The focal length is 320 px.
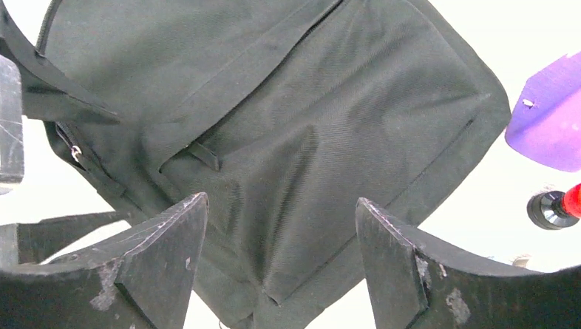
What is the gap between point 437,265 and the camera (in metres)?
0.073

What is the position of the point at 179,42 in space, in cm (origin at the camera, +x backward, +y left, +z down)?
(-28.0, 9.8, -10.7)

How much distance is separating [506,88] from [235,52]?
1.157ft

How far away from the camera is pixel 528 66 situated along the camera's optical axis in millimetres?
420

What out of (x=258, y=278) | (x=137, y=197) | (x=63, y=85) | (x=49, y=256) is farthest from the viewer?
(x=137, y=197)

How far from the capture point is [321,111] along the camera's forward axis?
21.5 centimetres

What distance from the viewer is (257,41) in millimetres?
272

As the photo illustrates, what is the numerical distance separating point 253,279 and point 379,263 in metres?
0.129

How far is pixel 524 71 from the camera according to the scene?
1.373ft

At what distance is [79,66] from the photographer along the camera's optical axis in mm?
266

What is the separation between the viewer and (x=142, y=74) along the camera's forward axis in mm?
275

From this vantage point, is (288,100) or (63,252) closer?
(63,252)

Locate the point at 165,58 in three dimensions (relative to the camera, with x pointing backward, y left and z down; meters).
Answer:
(-0.279, 0.110, -0.093)

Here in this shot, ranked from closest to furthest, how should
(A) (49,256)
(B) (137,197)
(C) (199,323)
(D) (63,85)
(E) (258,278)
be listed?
(A) (49,256), (D) (63,85), (E) (258,278), (B) (137,197), (C) (199,323)

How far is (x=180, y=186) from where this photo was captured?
0.756 ft

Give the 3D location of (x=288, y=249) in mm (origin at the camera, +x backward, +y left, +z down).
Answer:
(-208, 1, 55)

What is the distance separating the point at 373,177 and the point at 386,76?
7.3 cm

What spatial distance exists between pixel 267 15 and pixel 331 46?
8.8 centimetres

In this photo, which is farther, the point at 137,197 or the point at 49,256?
the point at 137,197

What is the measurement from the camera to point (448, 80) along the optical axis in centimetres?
24.1

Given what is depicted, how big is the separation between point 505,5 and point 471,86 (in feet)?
1.027

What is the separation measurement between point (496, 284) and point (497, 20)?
520mm
